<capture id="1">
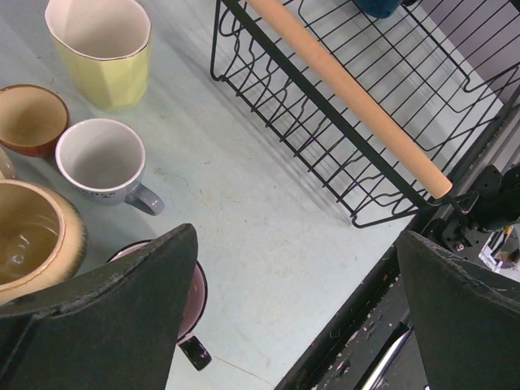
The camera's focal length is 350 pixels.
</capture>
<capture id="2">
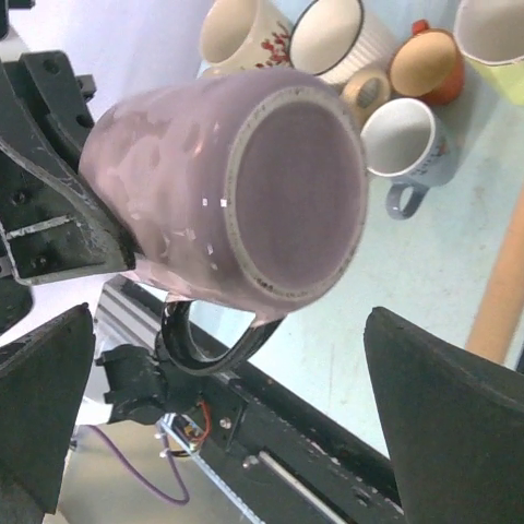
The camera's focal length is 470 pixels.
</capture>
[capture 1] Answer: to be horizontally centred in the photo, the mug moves right.
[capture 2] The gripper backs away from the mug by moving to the left.
